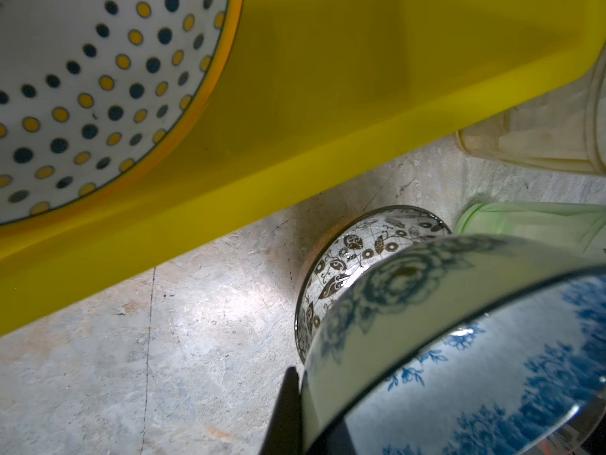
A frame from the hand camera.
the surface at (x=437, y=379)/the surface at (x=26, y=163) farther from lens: the surface at (x=437, y=379)
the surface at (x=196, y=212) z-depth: 69 millimeters
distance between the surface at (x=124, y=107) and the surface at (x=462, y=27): 172 millimeters
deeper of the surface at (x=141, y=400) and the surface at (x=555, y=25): the surface at (x=141, y=400)
